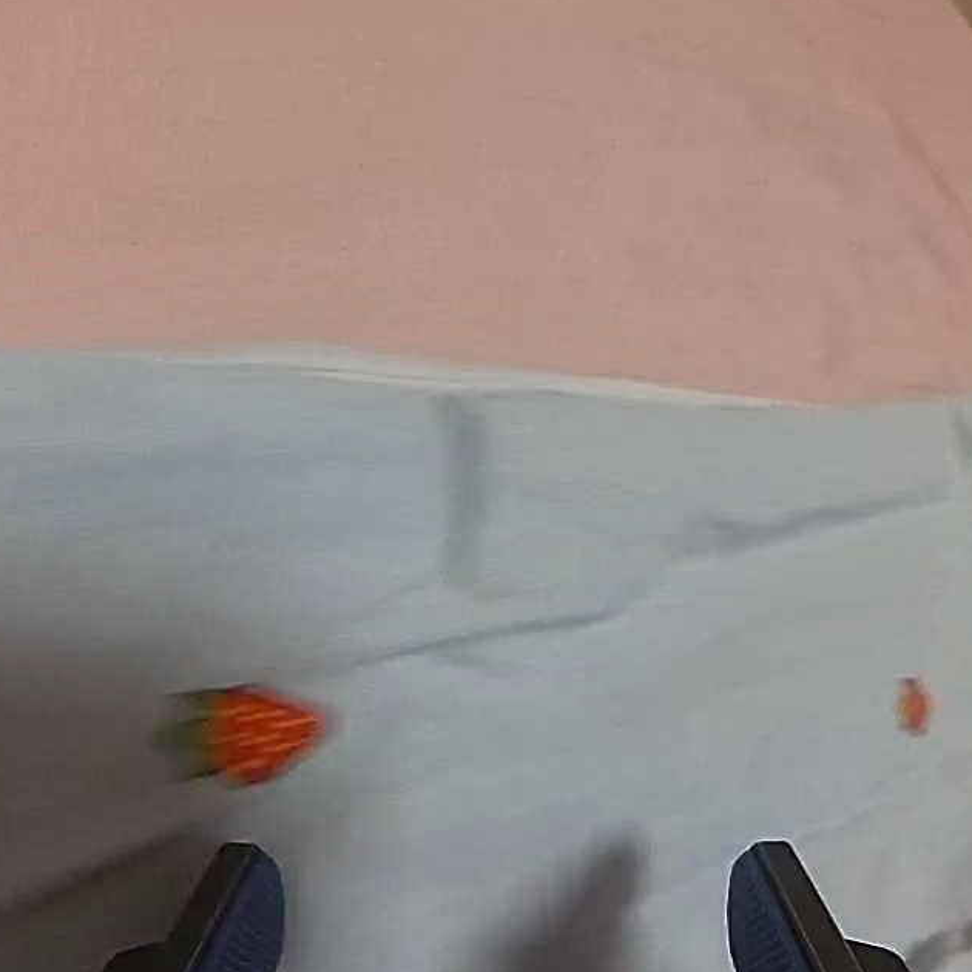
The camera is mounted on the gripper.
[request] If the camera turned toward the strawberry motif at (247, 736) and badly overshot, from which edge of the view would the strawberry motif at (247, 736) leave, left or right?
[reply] right
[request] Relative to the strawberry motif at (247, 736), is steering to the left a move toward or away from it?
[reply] toward
